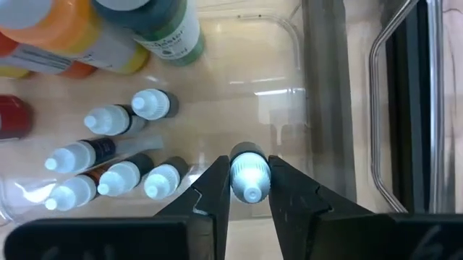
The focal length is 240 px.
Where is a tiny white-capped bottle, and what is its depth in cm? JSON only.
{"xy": [164, 177], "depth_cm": 12.8}
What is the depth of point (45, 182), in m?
0.17
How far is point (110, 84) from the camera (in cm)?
17.0
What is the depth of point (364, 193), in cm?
17.4
